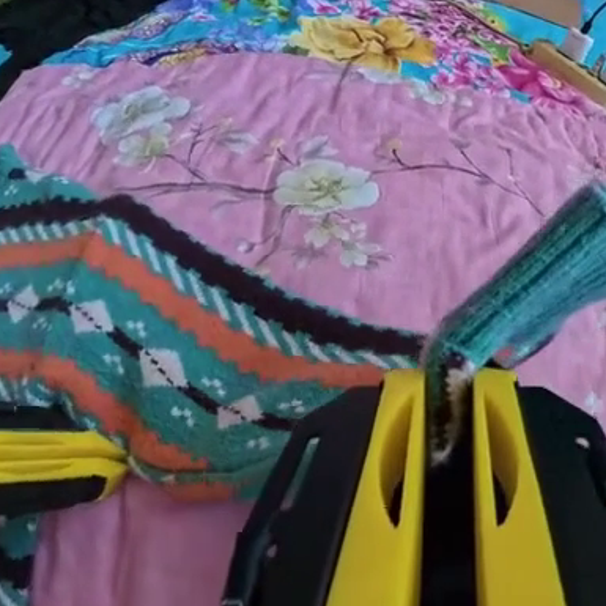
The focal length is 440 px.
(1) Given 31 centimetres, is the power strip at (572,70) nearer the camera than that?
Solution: No.
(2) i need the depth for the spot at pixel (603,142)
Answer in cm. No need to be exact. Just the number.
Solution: 49
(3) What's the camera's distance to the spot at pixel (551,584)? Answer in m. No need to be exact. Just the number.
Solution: 0.05
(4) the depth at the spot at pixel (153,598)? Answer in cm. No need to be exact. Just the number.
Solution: 24
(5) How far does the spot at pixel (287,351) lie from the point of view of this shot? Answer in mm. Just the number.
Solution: 324
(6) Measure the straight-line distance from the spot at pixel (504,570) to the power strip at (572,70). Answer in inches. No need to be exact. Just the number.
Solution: 31
